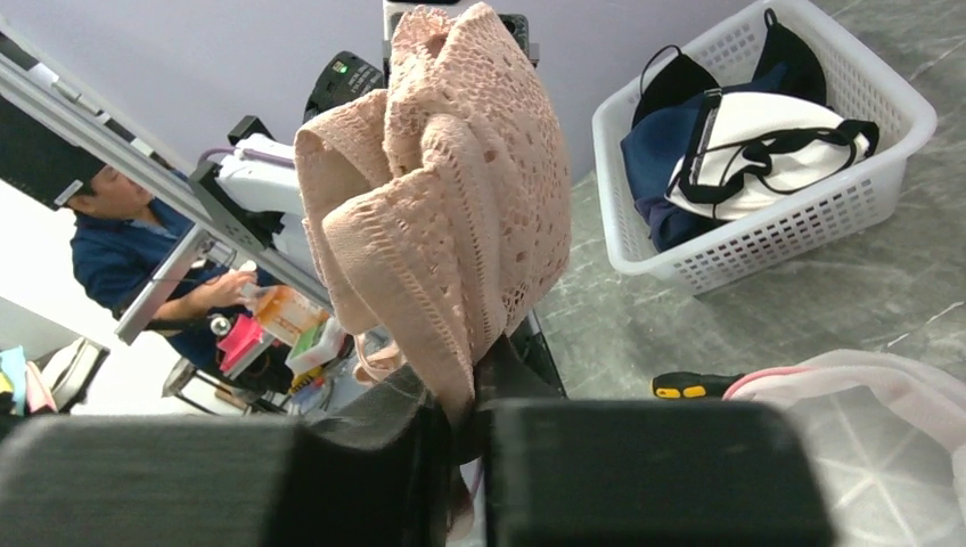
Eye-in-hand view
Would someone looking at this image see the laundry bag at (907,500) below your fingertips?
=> Yes.
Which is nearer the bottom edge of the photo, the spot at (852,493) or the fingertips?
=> The spot at (852,493) is closer to the bottom edge than the fingertips.
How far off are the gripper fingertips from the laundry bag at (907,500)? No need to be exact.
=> About 34 cm straight-line.
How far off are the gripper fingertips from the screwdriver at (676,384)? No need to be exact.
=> About 35 cm straight-line.
